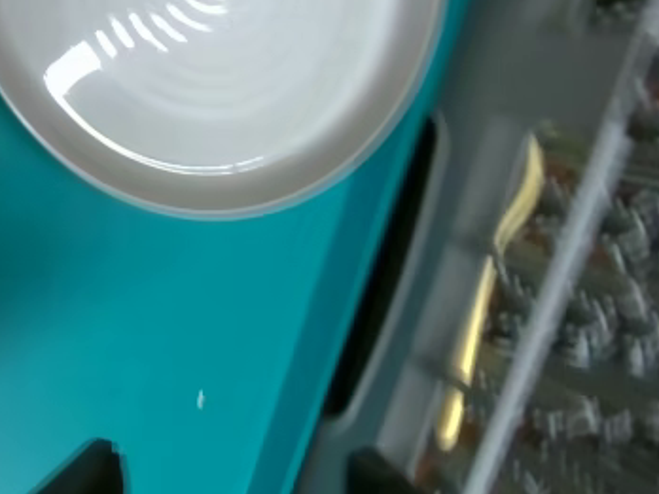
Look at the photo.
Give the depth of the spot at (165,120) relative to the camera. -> 0.237 m
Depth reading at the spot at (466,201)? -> 0.261 m
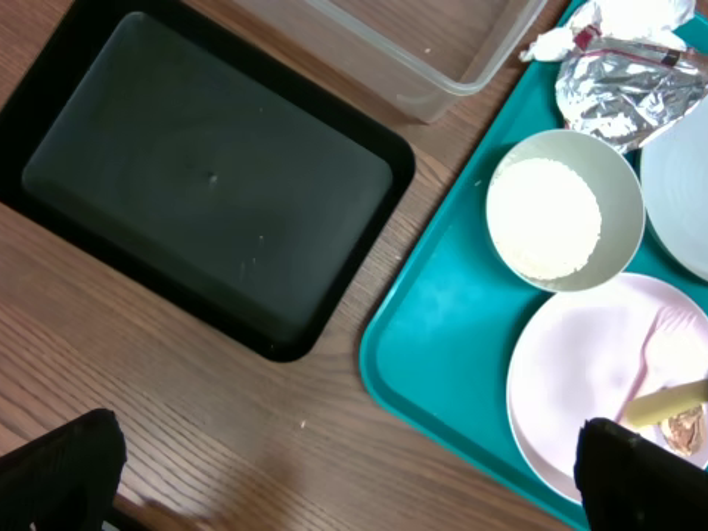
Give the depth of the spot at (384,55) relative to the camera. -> 0.297 m
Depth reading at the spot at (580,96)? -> 0.376 m
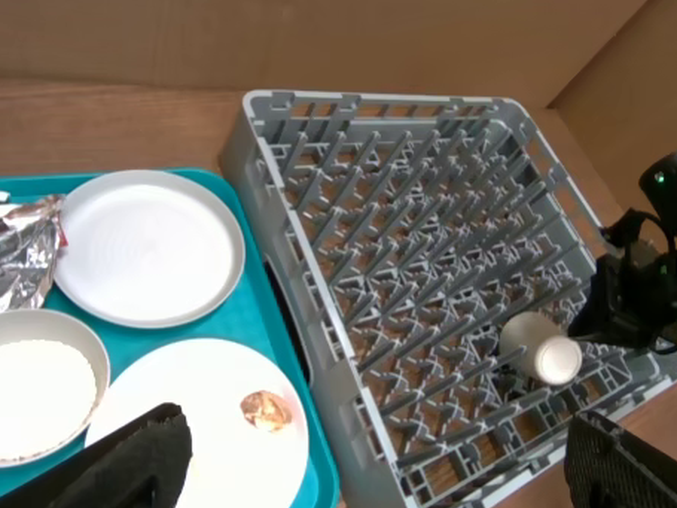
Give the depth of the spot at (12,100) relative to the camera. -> 0.561 m
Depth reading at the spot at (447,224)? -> 0.696 m
